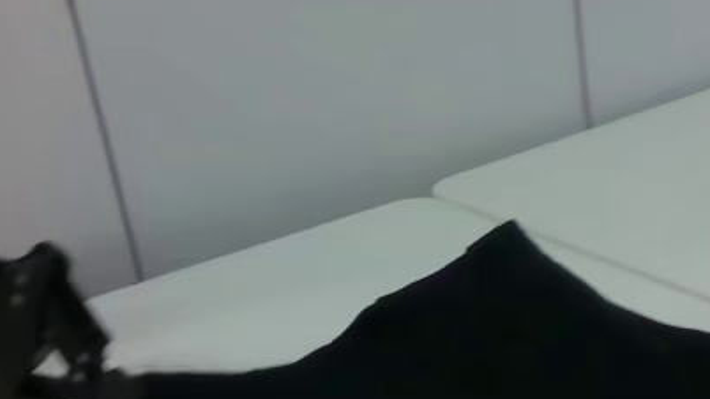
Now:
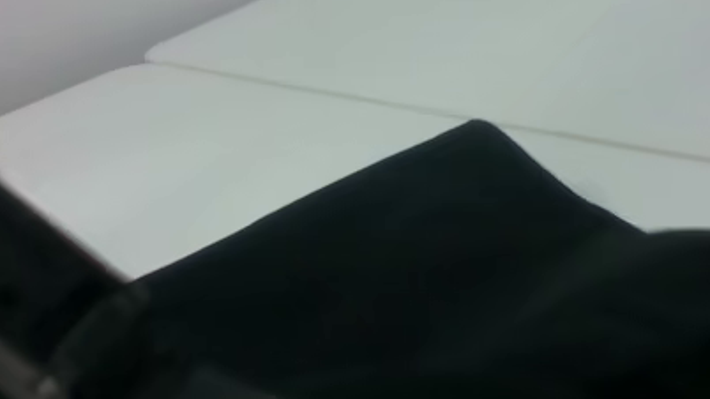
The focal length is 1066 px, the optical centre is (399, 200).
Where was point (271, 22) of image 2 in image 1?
[557, 174]
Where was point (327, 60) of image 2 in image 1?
[617, 228]
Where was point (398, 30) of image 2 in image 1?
[693, 205]
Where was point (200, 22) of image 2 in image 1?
[485, 162]
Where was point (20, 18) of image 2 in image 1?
[324, 144]
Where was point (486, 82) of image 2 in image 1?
out of view
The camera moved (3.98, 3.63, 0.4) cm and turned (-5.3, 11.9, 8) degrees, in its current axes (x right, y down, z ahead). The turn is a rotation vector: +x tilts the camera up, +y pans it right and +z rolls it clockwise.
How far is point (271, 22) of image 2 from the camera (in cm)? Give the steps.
Match in image 1: (557, 174)
Lens distortion: small
With the camera's turn undone = (557, 174) rotated by (5.3, -11.9, -8) degrees = (323, 69)
Disparity in x = 323 − 271 = 52 px
Pixels from centre = 323 − 399 = -76 px
Depth = (focal length × move right − pixels from centre × move ahead) / disparity = (1066 × 3.98 − (-76) × 0.4) / 52 = (4242.68 − (-30.4)) / 52 = 4273.08 / 52 = 82.2 cm
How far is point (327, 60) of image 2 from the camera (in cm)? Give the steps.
Match in image 1: (617, 228)
Lens distortion: small
With the camera's turn undone = (617, 228) rotated by (5.3, -11.9, -8) degrees = (388, 115)
Disparity in x = 388 − 327 = 61 px
Pixels from centre = 388 − 399 = -11 px
Depth = (focal length × move right − pixels from centre × move ahead) / disparity = (1066 × 3.98 − (-11) × 0.4) / 61 = (4242.68 − (-4.4)) / 61 = 4247.08 / 61 = 69.6 cm
